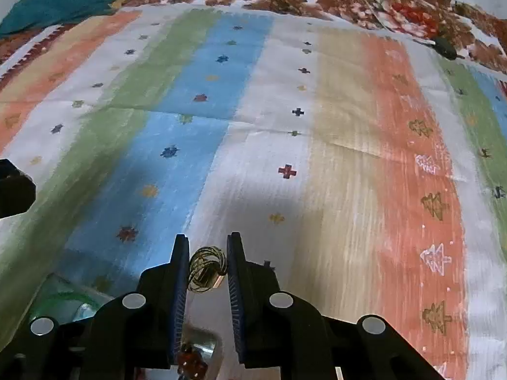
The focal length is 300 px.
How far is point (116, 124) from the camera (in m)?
0.400
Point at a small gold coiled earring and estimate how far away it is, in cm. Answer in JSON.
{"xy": [206, 270], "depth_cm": 11.7}
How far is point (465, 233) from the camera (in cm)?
25.3
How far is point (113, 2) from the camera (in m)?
0.736
